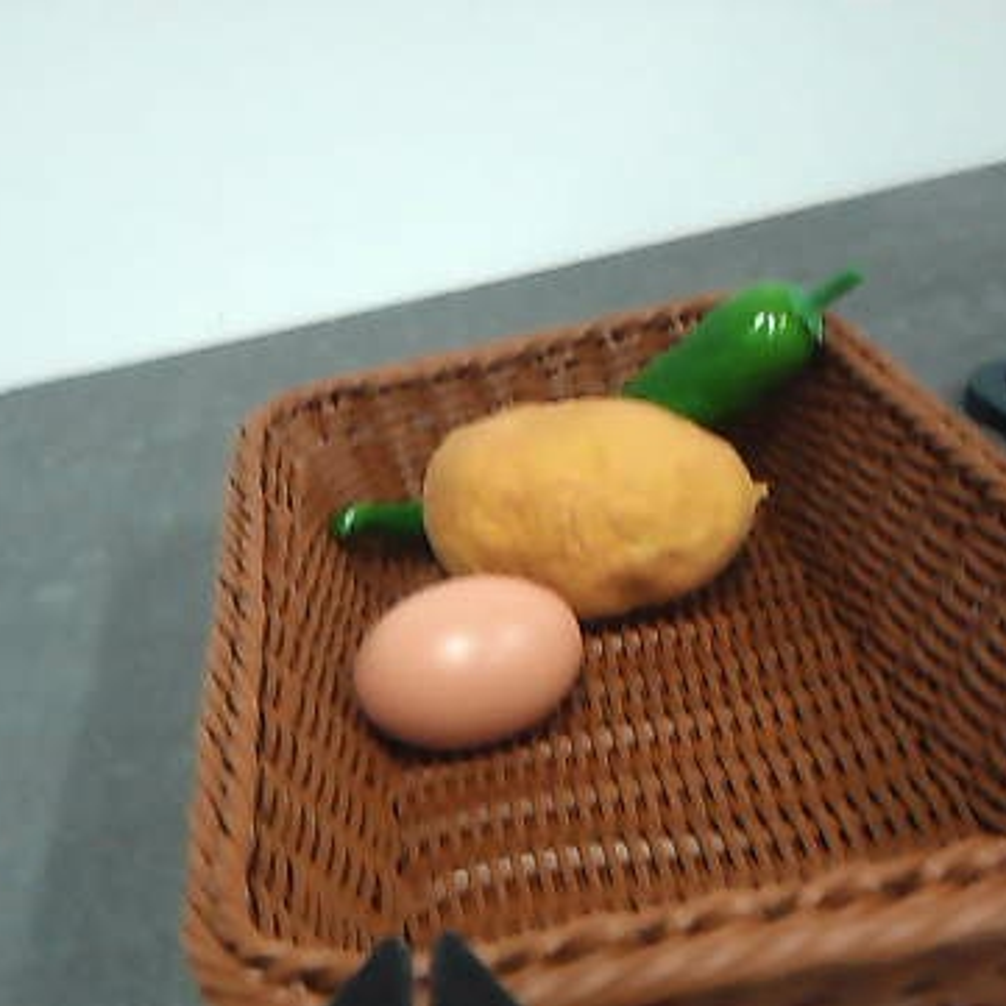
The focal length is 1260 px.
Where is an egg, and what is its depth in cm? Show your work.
Position in the image: (466, 661)
Endpoints: (356, 700), (579, 626)
Size in pixels = √((579 − 356)² + (700 − 626)²) = 235 px
Real size ≈ 5.9 cm
Distance from the camera = focal length × real size ÷ size in pixels = 1260 × 5.9 ÷ 235 = 31.6 cm
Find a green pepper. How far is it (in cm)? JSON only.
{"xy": [737, 344], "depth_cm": 38.0}
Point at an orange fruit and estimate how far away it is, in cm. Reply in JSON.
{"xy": [594, 503], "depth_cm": 33.5}
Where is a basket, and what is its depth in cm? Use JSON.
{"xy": [319, 809], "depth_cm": 27.9}
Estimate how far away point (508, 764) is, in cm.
32.3
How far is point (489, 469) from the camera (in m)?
0.349
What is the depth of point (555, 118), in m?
0.671
